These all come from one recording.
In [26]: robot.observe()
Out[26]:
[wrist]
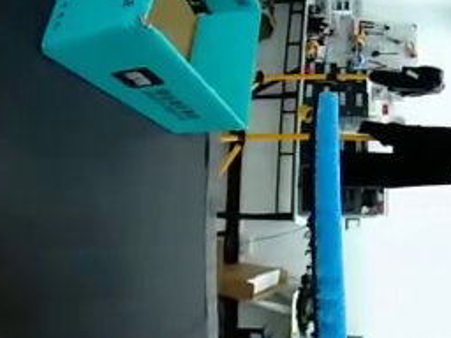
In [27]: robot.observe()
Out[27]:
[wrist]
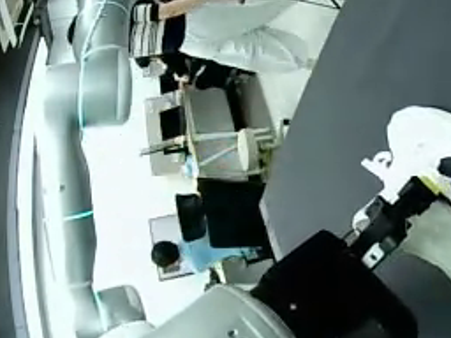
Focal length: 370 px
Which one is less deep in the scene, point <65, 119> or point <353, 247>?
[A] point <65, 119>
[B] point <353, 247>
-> [B]
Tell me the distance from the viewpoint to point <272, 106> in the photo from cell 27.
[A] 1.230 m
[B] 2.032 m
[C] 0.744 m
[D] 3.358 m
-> [D]
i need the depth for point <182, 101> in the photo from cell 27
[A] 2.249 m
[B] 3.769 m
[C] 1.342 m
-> [B]
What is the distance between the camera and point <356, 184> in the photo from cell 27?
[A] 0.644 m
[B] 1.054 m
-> [A]
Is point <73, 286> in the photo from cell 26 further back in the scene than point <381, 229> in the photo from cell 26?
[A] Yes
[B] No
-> [B]
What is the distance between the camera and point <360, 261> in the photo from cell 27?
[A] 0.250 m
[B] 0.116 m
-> [A]
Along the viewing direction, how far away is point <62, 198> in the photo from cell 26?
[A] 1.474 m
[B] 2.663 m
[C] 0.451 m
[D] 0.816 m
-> [C]
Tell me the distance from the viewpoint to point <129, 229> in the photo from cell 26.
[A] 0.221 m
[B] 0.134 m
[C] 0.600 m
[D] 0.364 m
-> [C]
